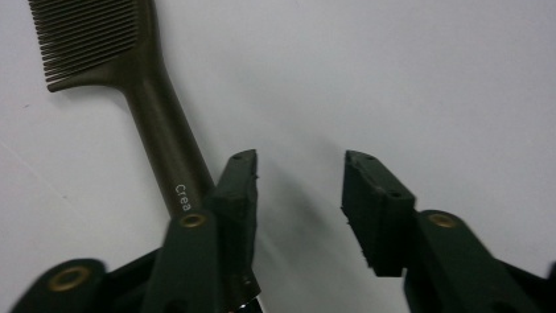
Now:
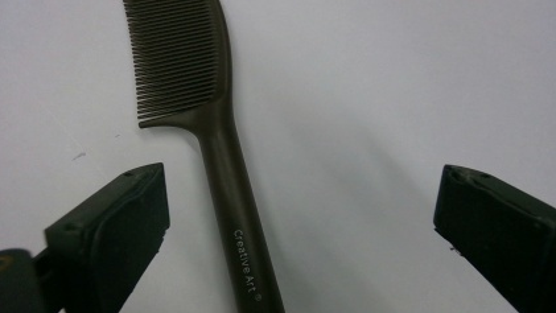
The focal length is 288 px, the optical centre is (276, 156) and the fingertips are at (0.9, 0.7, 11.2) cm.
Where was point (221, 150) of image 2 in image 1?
[149, 98]
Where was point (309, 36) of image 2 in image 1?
out of view
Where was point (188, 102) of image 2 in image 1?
[105, 55]
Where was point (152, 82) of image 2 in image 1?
[59, 39]
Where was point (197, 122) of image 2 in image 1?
[118, 74]
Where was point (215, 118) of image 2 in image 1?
[139, 64]
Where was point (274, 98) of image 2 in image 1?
[212, 43]
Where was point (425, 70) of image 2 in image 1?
out of view
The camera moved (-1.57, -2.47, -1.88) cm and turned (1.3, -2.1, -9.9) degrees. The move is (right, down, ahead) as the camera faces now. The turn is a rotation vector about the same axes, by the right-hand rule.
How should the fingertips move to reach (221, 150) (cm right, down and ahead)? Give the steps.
Same point in image 1: (149, 98)
Lens distortion: small
Corrected for the turn = (149, 98) rotated by (-1.3, 2.1, 9.9) degrees = (173, 86)
Parallax in y = 86 − 150 = -64 px
Pixels from centre = 86 − 156 = -70 px
Depth = (focal length × move down − pixels from centre × move ahead) ÷ parallax = (288 × (-2.47) − (-70) × (-1.88)) ÷ (-64) = (-711.36 − 131.6) ÷ (-64) = -842.96 ÷ (-64) = 13.2 cm
Right of the camera = (x − centre x) × depth ÷ focal length = (221 − 276) × 13.2 ÷ 288 = -2.5 cm
Down from the camera = (y − centre y) × depth ÷ focal length = (150 − 156) × 13.2 ÷ 288 = -0.3 cm
Offset = (right, down, depth) − fingertips = (-2.5, -0.3, 13.2) − (0.9, 0.7, 11.2) = (-3.4, -1.0, 2.0) cm
Is that point where the fingertips would close? no
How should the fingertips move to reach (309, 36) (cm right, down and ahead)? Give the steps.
Same point in image 1: out of view, so can't triangulate
Estimated depth ≈ 17.2 cm
Right of the camera = (x − centre x) × depth ÷ focal length = (309 − 276) × 17.2 ÷ 288 = 2.0 cm
Down from the camera = (y − centre y) × depth ÷ focal length = (36 − 156) × 17.2 ÷ 288 = -7.2 cm
Offset = (right, down, depth) − fingertips = (2.0, -7.2, 17.2) − (0.9, 0.7, 11.2) = (1.1, -7.9, 6.0) cm
Is that point where the fingertips would close? no
